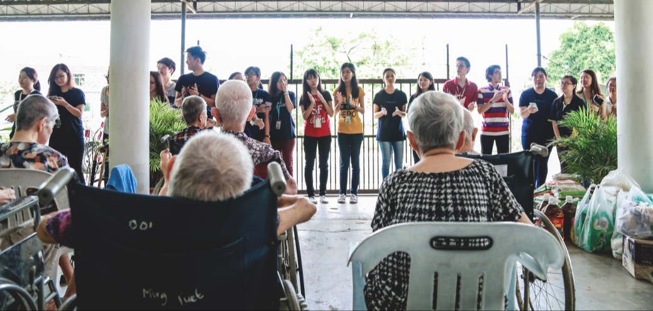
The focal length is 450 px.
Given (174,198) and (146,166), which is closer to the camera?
(174,198)

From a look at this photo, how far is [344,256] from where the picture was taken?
3570mm

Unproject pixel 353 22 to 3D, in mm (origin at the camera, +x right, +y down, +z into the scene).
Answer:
(1290, -6362, 21609)

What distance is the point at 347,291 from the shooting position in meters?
2.84

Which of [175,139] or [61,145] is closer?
[175,139]

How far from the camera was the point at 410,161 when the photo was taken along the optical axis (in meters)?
7.59

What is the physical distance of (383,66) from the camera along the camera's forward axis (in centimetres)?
2191

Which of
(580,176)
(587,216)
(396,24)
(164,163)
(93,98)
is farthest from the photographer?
(396,24)

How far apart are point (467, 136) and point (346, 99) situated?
3.50 meters

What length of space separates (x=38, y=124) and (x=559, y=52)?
25919 millimetres

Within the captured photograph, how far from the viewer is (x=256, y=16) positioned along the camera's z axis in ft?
38.7

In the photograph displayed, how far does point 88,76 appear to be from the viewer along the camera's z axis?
2081cm

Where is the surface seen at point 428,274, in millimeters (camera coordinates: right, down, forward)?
(270, 315, 1201)

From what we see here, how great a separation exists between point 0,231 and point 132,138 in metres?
2.17

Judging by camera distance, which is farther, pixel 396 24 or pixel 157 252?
pixel 396 24

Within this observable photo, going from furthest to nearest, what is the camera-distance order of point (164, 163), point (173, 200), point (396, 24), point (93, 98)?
point (396, 24)
point (93, 98)
point (164, 163)
point (173, 200)

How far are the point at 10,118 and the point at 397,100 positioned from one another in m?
4.61

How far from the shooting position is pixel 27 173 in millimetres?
2021

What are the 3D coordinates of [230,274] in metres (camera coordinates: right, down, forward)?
(-0.26, 0.32, 1.20)

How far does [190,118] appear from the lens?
284 cm

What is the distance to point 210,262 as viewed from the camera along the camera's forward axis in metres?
1.18

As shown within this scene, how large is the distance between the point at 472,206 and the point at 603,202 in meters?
2.74

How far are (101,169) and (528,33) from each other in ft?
61.4
